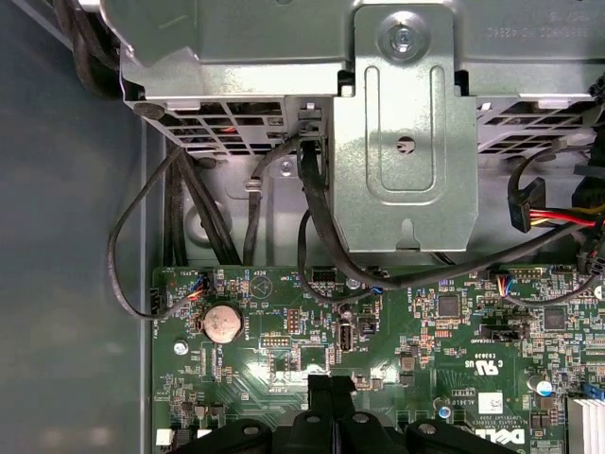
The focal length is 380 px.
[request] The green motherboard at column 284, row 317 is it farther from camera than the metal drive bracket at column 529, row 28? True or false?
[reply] true
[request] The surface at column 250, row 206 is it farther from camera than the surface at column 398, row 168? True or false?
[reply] true
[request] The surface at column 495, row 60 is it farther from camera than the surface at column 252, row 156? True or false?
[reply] false
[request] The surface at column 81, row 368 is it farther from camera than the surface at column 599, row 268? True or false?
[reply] false
